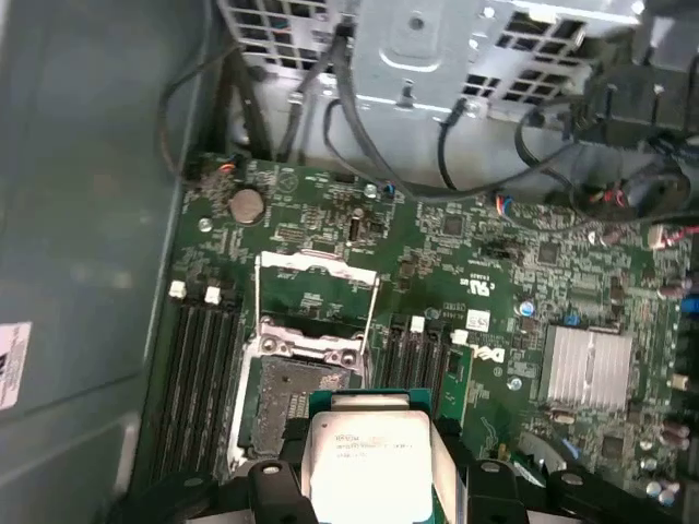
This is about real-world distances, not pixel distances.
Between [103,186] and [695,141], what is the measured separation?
0.856 feet

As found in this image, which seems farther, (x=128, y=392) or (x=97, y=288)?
(x=128, y=392)

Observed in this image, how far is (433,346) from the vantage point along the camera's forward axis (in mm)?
248

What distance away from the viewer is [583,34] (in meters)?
0.195

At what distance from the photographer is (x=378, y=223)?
0.258m

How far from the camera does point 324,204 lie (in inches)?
10.24

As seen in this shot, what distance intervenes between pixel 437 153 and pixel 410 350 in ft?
0.398

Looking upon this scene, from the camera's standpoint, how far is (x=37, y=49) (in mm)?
137

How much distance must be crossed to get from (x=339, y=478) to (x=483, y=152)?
211 millimetres

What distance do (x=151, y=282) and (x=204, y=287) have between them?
0.096ft

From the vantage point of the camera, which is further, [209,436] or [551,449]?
[209,436]

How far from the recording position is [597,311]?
0.254 metres

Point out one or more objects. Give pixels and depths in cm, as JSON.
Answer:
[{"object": "cpu cover", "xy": [318, 259], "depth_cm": 25.7}, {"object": "green circuit board", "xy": [513, 284], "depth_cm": 25.5}]

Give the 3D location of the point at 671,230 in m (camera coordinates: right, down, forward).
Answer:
(0.191, -0.021, 0.252)

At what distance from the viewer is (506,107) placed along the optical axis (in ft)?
0.897

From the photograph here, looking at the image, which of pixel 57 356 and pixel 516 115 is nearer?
pixel 57 356

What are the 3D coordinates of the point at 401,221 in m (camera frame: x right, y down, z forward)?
(0.032, -0.027, 0.259)

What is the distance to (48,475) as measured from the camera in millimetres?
182
